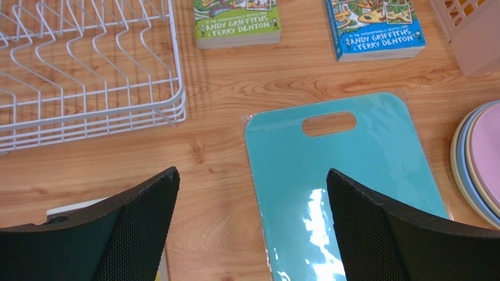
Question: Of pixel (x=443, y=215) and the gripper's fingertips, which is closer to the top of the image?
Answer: The gripper's fingertips

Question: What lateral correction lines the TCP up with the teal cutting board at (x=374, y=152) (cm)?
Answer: Right by 17.4 cm

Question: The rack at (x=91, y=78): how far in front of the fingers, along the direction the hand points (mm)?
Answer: About 233 mm

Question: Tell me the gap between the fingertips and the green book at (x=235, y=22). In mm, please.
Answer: About 314 mm

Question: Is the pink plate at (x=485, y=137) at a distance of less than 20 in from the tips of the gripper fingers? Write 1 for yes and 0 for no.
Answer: 1

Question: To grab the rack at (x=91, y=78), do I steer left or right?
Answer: Left

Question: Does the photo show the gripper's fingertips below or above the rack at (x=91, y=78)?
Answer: Below

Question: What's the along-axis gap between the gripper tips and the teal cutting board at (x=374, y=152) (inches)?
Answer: About 5.7 in

